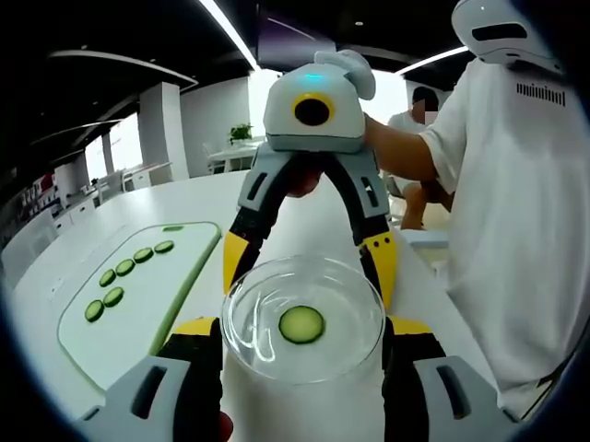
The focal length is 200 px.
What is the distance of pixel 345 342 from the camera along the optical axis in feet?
0.377

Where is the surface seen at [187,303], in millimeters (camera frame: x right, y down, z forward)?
(-105, 74, 148)

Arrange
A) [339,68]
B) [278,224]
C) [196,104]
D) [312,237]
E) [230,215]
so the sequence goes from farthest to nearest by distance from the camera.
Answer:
[196,104] → [230,215] → [278,224] → [312,237] → [339,68]

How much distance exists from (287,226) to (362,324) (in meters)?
0.177

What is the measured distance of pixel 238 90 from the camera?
146.88 inches

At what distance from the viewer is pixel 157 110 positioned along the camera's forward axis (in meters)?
2.705

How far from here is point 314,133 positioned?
13.0 cm

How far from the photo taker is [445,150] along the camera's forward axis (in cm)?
24.9

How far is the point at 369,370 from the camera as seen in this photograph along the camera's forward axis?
92 millimetres

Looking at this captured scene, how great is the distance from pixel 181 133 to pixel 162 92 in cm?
116.0

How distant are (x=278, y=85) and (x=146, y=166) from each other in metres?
4.806

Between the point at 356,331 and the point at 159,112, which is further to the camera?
the point at 159,112

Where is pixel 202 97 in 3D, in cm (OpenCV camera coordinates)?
(-251.1, -323.4, 370.7)

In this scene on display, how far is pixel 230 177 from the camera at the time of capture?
63.3 centimetres

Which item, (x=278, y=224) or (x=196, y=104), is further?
(x=196, y=104)

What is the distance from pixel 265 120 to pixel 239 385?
17.9 cm

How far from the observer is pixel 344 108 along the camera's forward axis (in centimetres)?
11.2

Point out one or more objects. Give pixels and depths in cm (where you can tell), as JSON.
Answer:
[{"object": "white table", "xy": [304, 207], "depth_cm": 33.8}, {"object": "white shirt", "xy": [516, 184]}, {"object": "clear glass petri dish", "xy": [304, 318]}]
